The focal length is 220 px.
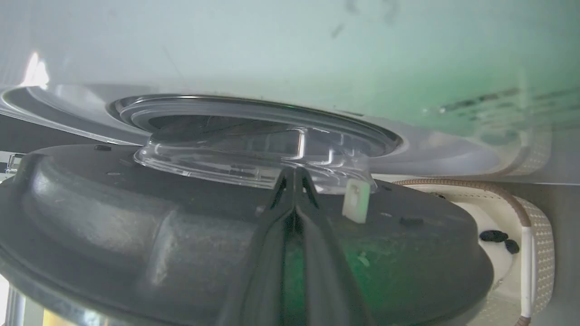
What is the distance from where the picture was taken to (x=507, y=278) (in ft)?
1.069

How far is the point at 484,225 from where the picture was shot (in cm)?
36.5

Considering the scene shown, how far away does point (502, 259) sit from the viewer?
13.15 inches

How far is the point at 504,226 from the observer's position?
0.346 m

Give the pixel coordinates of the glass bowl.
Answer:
(254,158)
